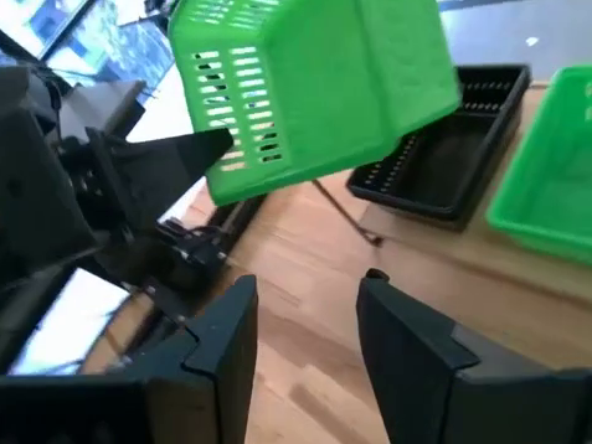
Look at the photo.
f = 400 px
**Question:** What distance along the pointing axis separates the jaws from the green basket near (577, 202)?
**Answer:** 21.5 cm

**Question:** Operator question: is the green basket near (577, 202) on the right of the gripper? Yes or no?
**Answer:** yes

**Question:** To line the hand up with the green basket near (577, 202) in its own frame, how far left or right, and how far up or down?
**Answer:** 23.7 cm to the right; 4.4 cm down

